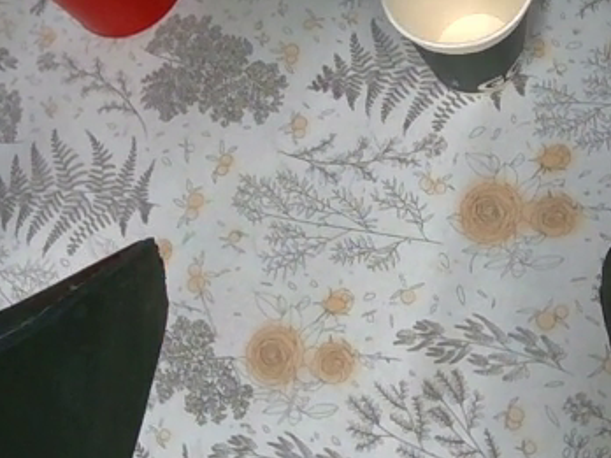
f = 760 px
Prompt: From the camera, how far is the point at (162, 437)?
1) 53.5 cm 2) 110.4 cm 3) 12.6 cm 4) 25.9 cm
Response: 1

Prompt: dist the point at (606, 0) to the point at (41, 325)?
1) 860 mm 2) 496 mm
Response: 2

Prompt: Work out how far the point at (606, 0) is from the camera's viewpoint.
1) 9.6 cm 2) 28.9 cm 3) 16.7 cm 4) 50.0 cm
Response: 4

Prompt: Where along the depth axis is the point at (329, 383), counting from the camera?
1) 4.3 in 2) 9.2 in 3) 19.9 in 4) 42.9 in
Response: 3

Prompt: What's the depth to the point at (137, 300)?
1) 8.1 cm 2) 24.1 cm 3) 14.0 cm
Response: 3

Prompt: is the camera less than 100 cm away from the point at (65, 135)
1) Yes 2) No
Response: 1

